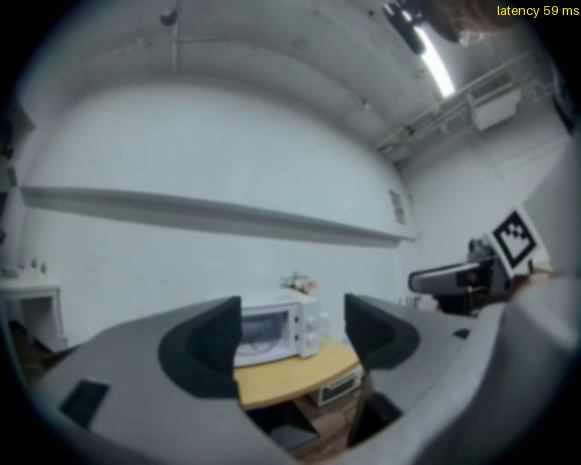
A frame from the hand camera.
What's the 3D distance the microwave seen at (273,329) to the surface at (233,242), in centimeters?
~59.6 cm.
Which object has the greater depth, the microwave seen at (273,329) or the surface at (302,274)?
The surface at (302,274).
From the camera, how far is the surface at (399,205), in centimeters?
~193.5 cm.
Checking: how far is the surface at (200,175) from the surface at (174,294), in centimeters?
~75.3 cm.
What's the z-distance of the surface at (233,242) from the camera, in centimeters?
~87.9 cm.
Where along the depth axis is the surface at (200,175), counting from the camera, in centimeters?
~72.4 cm.
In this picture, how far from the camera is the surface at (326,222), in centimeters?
~114.3 cm.
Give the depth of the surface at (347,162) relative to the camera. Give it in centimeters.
~147.5 cm.
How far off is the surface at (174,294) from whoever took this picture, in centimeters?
~63.5 cm.
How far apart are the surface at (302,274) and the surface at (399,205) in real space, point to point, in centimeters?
~205.5 cm.
